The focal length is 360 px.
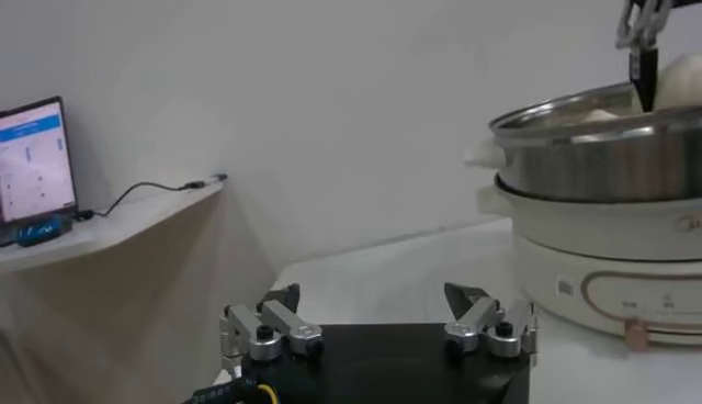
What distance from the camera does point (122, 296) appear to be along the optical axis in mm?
857

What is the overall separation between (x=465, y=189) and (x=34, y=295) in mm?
1055

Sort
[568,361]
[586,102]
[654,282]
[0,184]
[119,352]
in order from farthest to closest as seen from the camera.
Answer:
[119,352] > [0,184] > [586,102] > [568,361] > [654,282]

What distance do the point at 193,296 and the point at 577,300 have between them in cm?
77.7

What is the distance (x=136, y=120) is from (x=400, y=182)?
0.56 metres

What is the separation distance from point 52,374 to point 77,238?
0.76 m

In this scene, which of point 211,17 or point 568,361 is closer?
point 568,361

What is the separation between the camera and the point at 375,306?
0.52m

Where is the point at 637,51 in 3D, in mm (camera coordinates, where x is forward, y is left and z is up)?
(311, -247, 134)

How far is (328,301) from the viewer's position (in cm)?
57.1

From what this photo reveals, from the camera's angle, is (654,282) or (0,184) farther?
(0,184)

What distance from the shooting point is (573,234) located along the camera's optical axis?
34.3cm

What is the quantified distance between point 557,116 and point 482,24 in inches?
9.31

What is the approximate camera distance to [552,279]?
0.38 m

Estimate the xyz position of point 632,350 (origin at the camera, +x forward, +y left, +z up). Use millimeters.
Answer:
(327, -255, -133)

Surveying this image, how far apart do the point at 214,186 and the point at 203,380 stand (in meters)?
0.52

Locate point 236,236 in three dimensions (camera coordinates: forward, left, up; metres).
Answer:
(0.785, 0.258, -0.068)

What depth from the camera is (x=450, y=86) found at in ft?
2.16

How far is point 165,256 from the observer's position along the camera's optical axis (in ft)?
2.68

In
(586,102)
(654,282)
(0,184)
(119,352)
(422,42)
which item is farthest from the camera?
(119,352)

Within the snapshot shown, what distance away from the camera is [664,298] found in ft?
1.00

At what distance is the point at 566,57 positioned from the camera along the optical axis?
2.055 ft

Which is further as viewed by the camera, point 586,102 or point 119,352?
point 119,352
